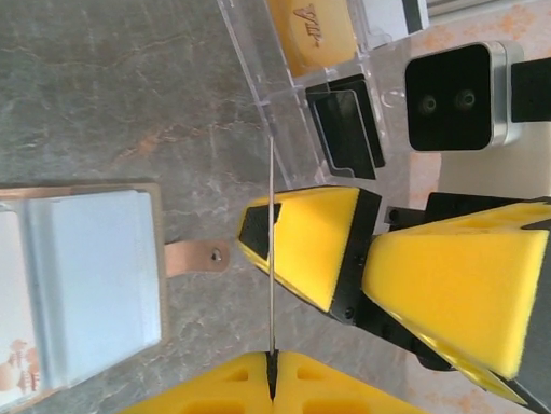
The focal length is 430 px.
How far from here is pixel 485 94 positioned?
163 mm

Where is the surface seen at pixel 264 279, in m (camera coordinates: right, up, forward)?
(-0.009, -0.064, 0.369)

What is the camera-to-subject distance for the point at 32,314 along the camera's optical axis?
0.195 m

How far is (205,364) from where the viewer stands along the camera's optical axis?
30.5 cm

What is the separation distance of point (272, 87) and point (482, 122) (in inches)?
9.25

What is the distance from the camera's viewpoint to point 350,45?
1.139 feet

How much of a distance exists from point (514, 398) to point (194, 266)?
0.215 metres

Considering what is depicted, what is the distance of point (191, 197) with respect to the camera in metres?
0.297

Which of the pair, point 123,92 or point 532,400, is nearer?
point 532,400

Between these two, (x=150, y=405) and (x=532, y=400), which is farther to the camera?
(x=532, y=400)

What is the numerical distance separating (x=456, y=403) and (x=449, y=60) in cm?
69.8

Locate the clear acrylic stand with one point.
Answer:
(293, 109)

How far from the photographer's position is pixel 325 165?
41.0cm

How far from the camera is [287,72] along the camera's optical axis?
0.365 metres

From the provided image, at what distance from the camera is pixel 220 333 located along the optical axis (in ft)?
1.049

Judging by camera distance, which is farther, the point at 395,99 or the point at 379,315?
the point at 395,99

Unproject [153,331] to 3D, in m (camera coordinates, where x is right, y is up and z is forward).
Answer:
(-0.075, -0.076, 0.256)

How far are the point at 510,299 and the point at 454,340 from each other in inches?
0.61

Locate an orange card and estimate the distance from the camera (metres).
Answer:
[304, 17], 0.339 metres
